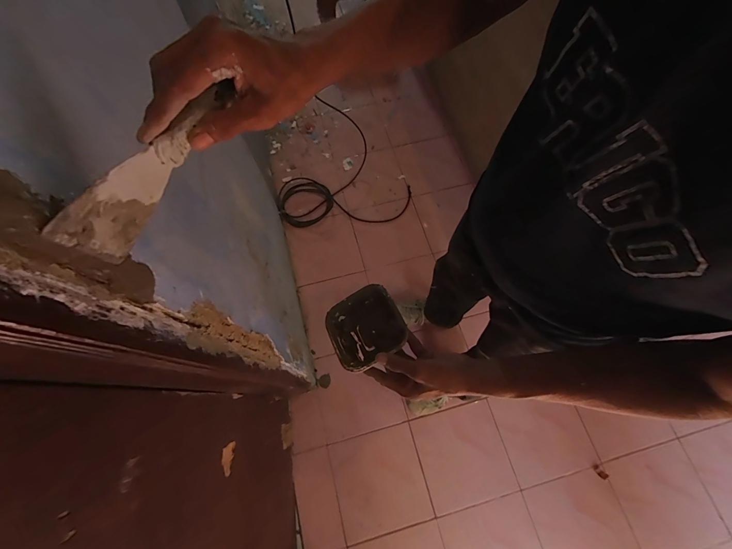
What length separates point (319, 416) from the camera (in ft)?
3.877

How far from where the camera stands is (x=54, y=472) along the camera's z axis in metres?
0.282

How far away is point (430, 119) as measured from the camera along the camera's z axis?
157.1 cm

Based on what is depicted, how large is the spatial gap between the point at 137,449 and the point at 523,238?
494mm

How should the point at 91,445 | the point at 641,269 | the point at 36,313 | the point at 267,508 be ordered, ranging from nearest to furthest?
1. the point at 36,313
2. the point at 641,269
3. the point at 91,445
4. the point at 267,508

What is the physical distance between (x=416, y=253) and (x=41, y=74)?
123.4 centimetres

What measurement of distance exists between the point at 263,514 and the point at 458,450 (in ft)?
2.272

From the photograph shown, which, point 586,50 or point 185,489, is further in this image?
point 185,489

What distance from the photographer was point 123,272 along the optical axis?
0.951 feet

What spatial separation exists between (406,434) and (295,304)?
0.639 m

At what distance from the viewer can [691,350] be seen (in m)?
0.282

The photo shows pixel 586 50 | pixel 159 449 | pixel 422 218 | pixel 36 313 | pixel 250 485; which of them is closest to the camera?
pixel 36 313

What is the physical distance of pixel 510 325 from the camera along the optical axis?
0.585 metres

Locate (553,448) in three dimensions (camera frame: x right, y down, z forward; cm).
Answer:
(65.0, 60.5, 113.2)

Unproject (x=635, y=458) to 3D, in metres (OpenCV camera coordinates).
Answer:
(0.905, 0.618, 1.095)

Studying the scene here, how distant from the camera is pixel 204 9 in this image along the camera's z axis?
39.47 inches

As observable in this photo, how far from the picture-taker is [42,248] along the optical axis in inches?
8.54

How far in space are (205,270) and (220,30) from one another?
12.51 inches

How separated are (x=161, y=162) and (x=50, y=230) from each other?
9.2 cm

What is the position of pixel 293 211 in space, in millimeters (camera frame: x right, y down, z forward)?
(-326, -284, 1476)

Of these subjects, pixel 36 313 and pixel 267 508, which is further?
pixel 267 508

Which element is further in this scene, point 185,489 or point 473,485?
point 473,485

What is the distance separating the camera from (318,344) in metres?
1.267
